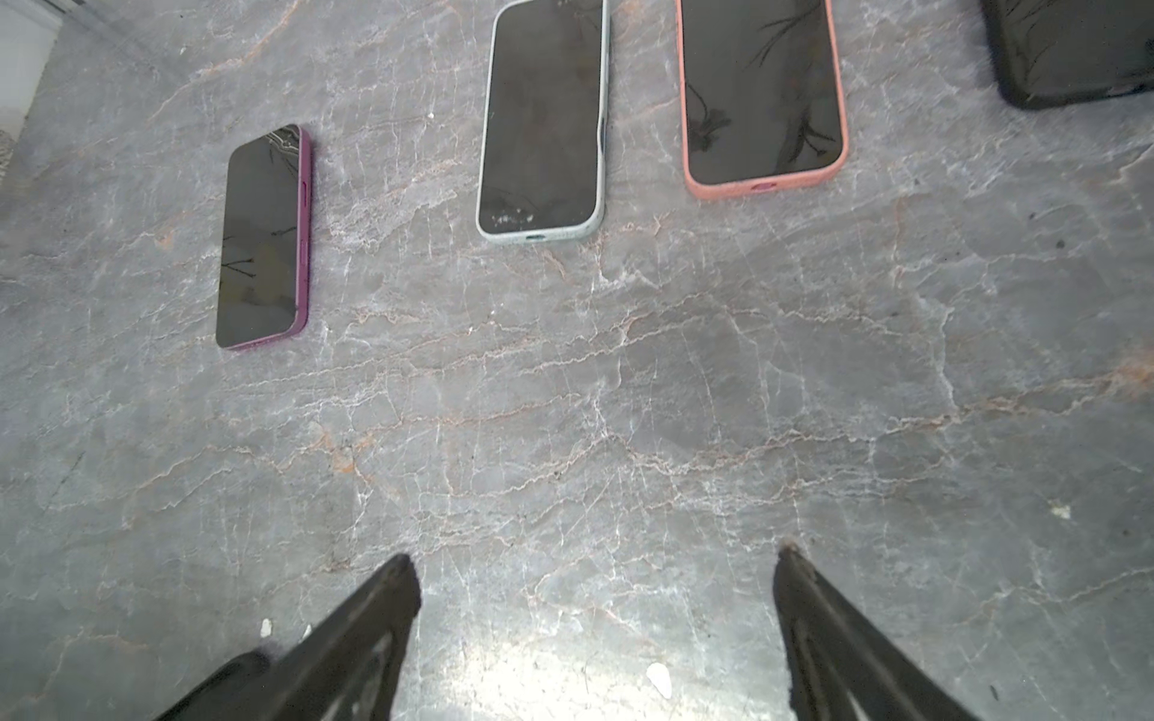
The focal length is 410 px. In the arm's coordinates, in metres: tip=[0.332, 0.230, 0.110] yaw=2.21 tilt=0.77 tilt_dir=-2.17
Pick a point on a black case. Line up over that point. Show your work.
Black case: at (1071, 48)
Going straight down, the gripper lands at: (654, 519)
Error right in the image ≈ 0.186 m
Error up in the image ≈ 0.182 m
Image right, in the arm's axes = (cos(yaw), sin(yaw)) = (cos(2.21), sin(2.21)) = (-0.597, 0.803)
Image up, in the arm's axes = (-sin(yaw), cos(yaw)) = (-0.803, -0.597)
Move = error right * image right + error up * image up = 0.186 * (-0.597, 0.803) + 0.182 * (-0.803, -0.597) = (-0.257, 0.041) m
Target = tip + move = (0.332, 0.230) + (-0.257, 0.041) = (0.075, 0.271) m
Length of the move = sqrt((-0.257)^2 + 0.041^2) = 0.260 m
Lined up already (within 0.02 m)? 0.260 >= 0.02, so no
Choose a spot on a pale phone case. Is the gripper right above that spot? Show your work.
Pale phone case: at (574, 231)
Going straight down, the gripper lands at: (654, 519)
Error right in the image ≈ -0.034 m
Error up in the image ≈ 0.136 m
Image right, in the arm's axes = (cos(yaw), sin(yaw)) = (cos(2.21), sin(2.21)) = (-0.597, 0.803)
Image up, in the arm's axes = (-sin(yaw), cos(yaw)) = (-0.803, -0.597)
Move = error right * image right + error up * image up = -0.034 * (-0.597, 0.803) + 0.136 * (-0.803, -0.597) = (-0.089, -0.108) m
Target = tip + move = (0.332, 0.230) + (-0.089, -0.108) = (0.243, 0.122) m
Length of the move = sqrt((-0.089)^2 + (-0.108)^2) = 0.140 m
Lined up (within 0.02 m)? 0.140 >= 0.02, so no
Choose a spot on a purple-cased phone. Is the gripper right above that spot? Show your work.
Purple-cased phone: at (258, 313)
Going straight down, the gripper lands at: (654, 519)
Error right in the image ≈ -0.253 m
Error up in the image ≈ 0.114 m
Image right, in the arm's axes = (cos(yaw), sin(yaw)) = (cos(2.21), sin(2.21)) = (-0.597, 0.803)
Image up, in the arm's axes = (-sin(yaw), cos(yaw)) = (-0.803, -0.597)
Move = error right * image right + error up * image up = -0.253 * (-0.597, 0.803) + 0.114 * (-0.803, -0.597) = (0.059, -0.271) m
Target = tip + move = (0.332, 0.230) + (0.059, -0.271) = (0.391, -0.041) m
Length of the move = sqrt(0.059^2 + (-0.271)^2) = 0.277 m
Lined up (within 0.02 m)? 0.277 >= 0.02, so no
